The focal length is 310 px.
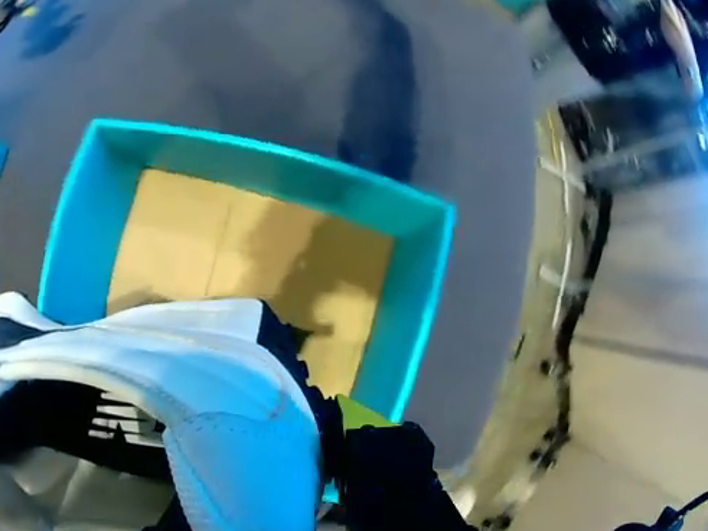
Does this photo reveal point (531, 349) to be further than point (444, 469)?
Yes

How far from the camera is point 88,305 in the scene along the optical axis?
0.881ft

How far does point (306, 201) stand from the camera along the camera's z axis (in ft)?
1.154

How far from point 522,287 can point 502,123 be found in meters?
0.284

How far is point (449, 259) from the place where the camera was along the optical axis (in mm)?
413

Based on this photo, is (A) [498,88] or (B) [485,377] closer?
(B) [485,377]

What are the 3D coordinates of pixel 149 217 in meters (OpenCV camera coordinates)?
(-0.264, -0.067, 0.330)

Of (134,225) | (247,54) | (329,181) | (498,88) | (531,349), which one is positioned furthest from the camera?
(531,349)

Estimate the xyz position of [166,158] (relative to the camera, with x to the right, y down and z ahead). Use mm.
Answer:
(-208, -126, 283)

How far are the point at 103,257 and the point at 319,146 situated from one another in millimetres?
320

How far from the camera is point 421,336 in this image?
250 mm

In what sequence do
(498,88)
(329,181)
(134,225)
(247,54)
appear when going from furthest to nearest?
(498,88)
(247,54)
(134,225)
(329,181)

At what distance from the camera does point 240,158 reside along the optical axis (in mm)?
259

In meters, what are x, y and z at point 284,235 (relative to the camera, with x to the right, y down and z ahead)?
(-0.084, -0.037, 0.365)

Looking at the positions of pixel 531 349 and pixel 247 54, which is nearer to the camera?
pixel 247 54

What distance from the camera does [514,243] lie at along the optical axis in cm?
43.9

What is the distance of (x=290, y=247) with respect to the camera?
1.200 ft

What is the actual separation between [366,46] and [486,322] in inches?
18.72

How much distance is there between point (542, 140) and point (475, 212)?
5.004ft

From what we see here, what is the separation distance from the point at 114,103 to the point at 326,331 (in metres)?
0.494

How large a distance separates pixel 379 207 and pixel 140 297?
12.43 inches

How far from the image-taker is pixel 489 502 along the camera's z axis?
1305mm

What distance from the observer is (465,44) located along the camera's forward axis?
0.461 m
